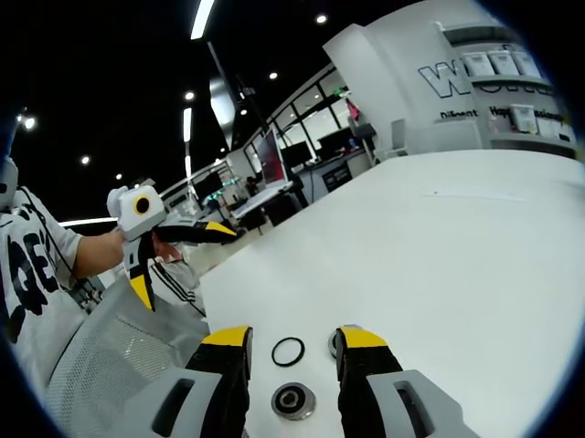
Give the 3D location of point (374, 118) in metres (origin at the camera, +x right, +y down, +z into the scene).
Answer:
(0.994, -1.421, 1.959)

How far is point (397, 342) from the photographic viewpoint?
158 mm

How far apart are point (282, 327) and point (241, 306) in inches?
4.83

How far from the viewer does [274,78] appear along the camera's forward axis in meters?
2.454

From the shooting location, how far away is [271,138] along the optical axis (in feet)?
2.388

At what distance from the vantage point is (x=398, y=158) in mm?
950

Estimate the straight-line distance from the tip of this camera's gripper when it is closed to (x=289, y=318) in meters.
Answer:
0.156

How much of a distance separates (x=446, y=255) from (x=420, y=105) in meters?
2.260

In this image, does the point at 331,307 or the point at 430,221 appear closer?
the point at 331,307

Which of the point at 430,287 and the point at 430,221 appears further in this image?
the point at 430,221

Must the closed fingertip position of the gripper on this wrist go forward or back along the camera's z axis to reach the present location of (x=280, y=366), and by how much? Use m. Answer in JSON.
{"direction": "forward", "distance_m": 0.066}

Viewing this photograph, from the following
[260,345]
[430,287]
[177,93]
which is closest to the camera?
[430,287]

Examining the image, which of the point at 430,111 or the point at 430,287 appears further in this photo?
the point at 430,111

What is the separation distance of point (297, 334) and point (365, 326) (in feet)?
0.293

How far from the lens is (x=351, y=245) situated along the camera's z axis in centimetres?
37.5

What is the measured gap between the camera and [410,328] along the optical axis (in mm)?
163

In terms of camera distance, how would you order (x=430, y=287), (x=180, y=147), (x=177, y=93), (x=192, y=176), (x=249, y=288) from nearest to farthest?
(x=430, y=287), (x=249, y=288), (x=177, y=93), (x=180, y=147), (x=192, y=176)

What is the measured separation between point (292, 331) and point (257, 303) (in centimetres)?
11.3

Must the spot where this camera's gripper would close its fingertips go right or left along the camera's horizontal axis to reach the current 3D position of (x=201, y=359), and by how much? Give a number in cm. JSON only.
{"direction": "left", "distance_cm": 4.4}

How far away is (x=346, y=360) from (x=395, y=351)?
13.1 cm

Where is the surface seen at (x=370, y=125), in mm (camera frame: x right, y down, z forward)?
(953, -1336, 2022)

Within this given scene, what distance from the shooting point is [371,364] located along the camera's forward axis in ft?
0.200

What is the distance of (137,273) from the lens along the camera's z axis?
0.165m

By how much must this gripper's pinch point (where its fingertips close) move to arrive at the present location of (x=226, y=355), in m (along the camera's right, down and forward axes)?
(-0.034, -0.007, -0.056)

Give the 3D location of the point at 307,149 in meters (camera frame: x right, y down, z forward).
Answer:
(0.191, -1.213, 2.645)

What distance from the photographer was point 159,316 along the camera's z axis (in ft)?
0.881

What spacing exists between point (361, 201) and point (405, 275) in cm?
38.0
